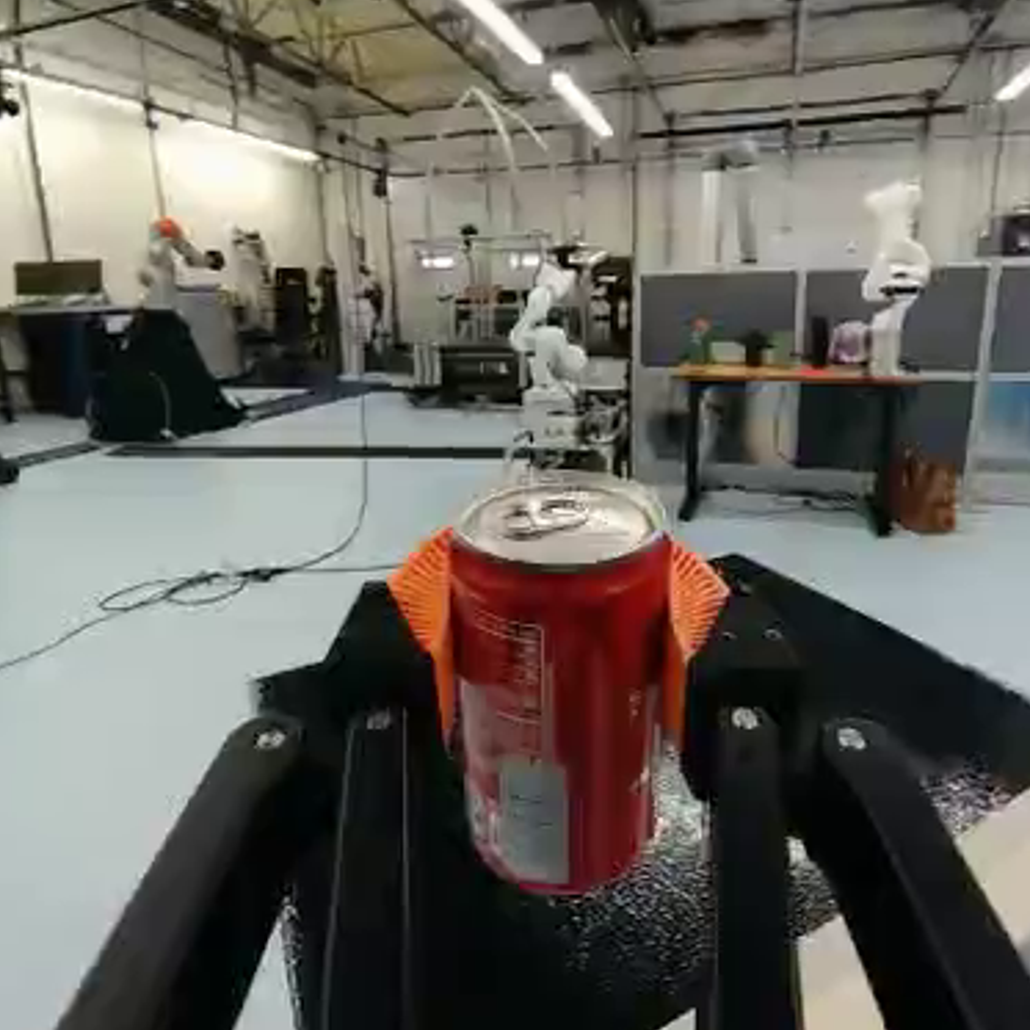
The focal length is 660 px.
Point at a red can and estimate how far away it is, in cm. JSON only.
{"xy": [545, 777], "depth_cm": 17.0}
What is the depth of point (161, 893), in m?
0.095
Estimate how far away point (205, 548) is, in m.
2.810
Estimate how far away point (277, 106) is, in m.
7.602
